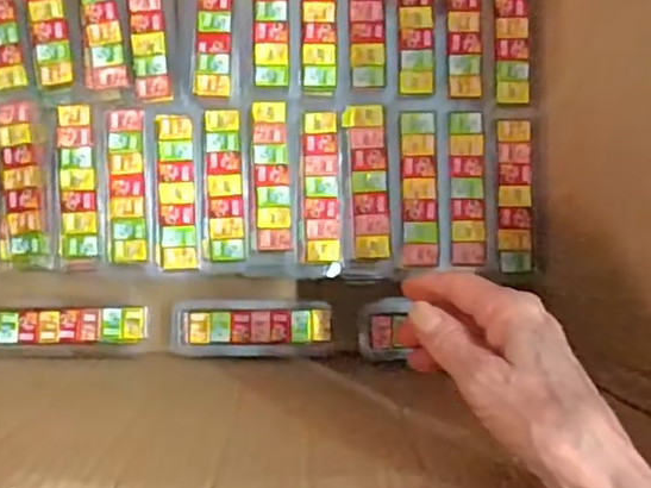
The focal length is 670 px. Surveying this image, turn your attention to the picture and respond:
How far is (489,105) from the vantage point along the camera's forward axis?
0.528 metres

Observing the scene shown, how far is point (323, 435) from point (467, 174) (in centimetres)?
23.6

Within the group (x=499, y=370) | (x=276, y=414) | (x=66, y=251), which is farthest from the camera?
(x=66, y=251)

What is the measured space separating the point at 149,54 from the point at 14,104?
0.369 ft

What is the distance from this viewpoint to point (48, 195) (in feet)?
1.686

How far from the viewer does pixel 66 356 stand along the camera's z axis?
0.570 metres

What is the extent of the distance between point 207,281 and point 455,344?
352mm

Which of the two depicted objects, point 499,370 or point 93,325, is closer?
point 499,370

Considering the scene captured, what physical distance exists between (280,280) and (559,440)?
1.252ft

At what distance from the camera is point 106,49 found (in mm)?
518

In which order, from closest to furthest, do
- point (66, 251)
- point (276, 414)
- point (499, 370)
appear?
point (499, 370), point (276, 414), point (66, 251)

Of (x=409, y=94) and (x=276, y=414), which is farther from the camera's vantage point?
(x=409, y=94)

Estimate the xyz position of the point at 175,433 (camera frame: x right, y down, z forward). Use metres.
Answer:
(-0.090, 0.114, 0.402)

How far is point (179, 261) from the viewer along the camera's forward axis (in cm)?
52.2

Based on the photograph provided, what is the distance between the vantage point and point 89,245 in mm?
513

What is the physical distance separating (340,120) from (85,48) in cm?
21.3

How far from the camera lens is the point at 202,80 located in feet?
1.740

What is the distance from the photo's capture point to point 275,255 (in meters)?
0.539

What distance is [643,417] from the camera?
37.8 centimetres

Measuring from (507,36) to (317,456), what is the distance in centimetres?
35.7

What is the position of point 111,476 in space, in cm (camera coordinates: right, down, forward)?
(-10.9, 11.8, 33.9)

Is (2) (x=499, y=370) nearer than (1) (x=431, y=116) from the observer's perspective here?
Yes

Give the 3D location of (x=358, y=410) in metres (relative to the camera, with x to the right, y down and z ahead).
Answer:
(0.022, 0.113, 0.458)
